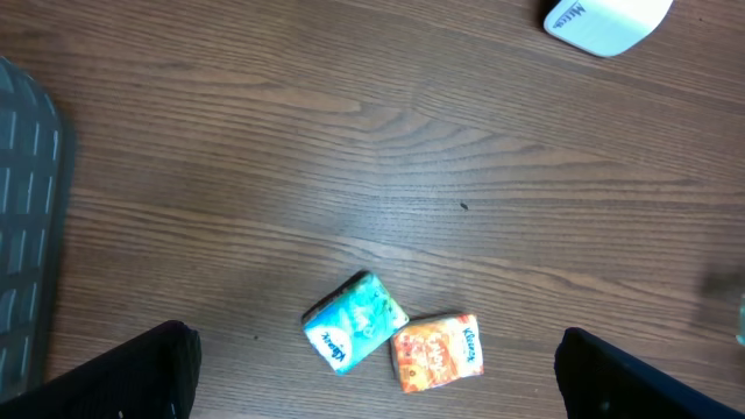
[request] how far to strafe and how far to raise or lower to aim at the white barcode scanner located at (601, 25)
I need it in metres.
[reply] right by 0.208, then up by 0.074
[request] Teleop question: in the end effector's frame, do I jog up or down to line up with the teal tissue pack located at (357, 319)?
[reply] down
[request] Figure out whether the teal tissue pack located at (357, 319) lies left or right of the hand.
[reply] left
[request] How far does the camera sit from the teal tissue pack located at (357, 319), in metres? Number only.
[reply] 0.310
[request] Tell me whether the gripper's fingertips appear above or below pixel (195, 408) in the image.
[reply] above
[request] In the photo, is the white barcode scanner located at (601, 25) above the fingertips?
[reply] yes
